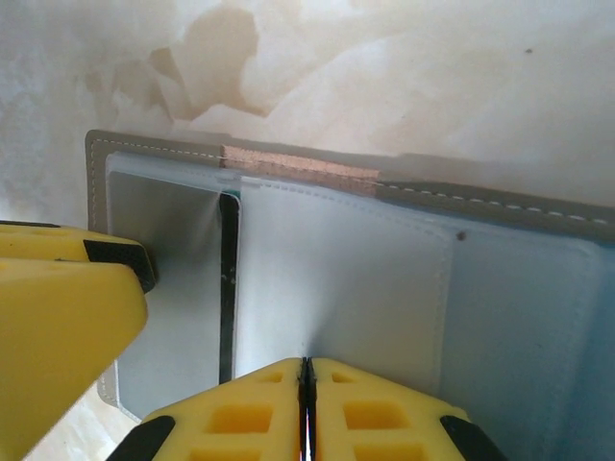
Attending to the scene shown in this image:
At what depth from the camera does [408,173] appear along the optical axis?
0.254ft

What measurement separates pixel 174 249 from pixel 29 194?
3.99 inches

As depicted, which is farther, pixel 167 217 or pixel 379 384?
pixel 167 217

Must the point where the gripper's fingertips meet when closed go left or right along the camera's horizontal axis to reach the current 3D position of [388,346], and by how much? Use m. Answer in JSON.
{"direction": "right", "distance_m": 0.017}

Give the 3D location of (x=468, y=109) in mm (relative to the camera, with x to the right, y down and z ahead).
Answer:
(30, -23, 70)

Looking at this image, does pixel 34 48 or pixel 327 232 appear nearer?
pixel 327 232

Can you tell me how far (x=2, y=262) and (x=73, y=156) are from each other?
0.266ft

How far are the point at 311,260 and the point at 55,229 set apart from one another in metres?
0.086

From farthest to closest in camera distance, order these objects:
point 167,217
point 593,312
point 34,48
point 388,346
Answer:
point 34,48, point 167,217, point 388,346, point 593,312

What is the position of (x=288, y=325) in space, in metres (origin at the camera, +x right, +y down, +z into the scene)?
(-0.005, 0.023, 0.096)

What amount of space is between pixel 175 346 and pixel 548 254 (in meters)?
0.107

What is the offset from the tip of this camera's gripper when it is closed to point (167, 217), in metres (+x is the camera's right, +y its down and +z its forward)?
(-0.043, -0.040, 0.021)

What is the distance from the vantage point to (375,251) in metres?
0.084

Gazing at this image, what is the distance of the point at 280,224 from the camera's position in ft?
0.305

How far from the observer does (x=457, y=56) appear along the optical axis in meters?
0.069

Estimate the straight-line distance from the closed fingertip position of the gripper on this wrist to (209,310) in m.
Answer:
0.037

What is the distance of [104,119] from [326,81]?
0.283 ft

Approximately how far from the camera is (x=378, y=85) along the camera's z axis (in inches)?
3.05

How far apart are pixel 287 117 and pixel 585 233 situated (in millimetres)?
65

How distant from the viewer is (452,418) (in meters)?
0.062

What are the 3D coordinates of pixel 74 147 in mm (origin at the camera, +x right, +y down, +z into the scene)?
(-88, -33, 141)

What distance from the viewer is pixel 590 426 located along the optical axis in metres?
0.067

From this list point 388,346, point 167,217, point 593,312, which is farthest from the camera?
point 167,217

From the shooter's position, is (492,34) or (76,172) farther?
(76,172)

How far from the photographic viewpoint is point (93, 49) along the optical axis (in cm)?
12.4

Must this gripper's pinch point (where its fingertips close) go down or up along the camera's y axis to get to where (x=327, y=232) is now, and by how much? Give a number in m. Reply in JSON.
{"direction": "up", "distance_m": 0.036}

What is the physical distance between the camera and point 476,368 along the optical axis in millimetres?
75
